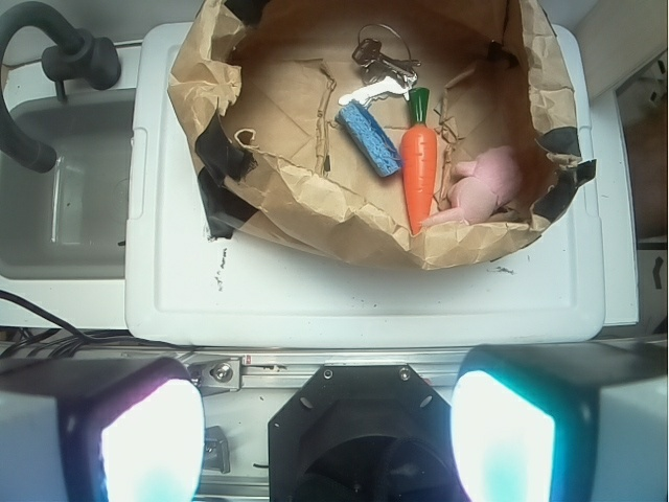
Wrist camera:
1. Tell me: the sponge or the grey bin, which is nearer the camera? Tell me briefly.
The sponge, by the look of it.
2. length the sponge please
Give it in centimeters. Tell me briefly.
Somewhere around 7.3 centimeters.
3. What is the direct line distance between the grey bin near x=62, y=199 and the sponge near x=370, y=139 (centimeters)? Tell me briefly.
They're about 30.5 centimeters apart.
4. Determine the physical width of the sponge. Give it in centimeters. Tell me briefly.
Best guess: 2.4 centimeters.
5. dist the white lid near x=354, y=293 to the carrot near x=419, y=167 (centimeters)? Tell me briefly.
About 11.8 centimeters, straight-line.
